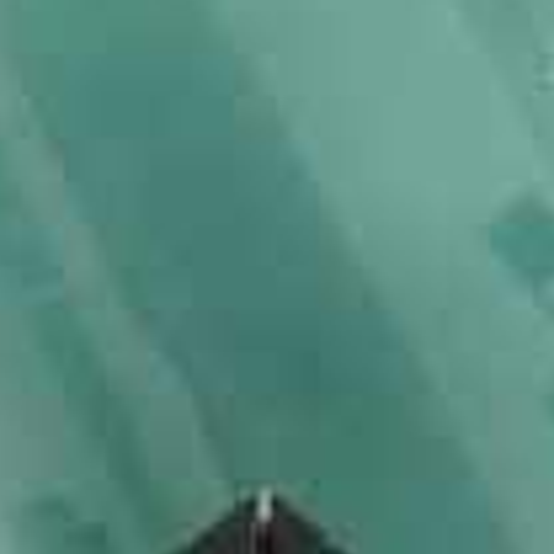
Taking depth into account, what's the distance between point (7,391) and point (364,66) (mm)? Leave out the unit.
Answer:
169
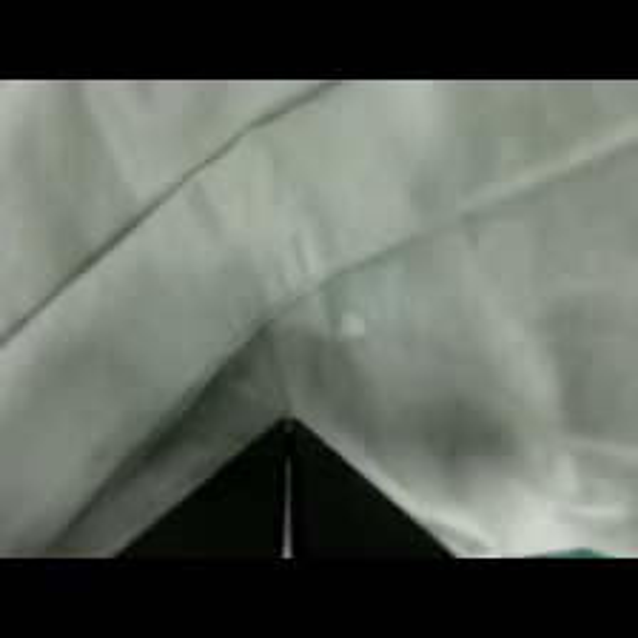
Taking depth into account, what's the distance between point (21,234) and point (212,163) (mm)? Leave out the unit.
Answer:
41
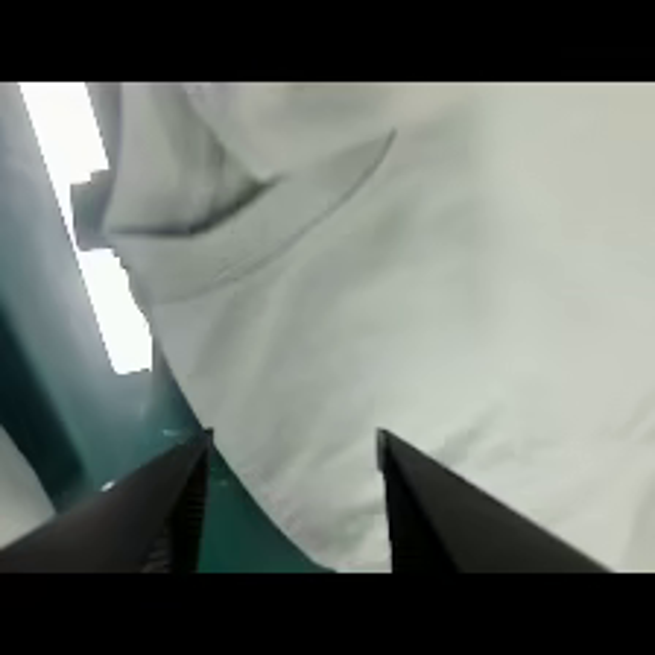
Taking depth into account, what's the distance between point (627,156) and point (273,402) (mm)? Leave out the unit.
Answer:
167
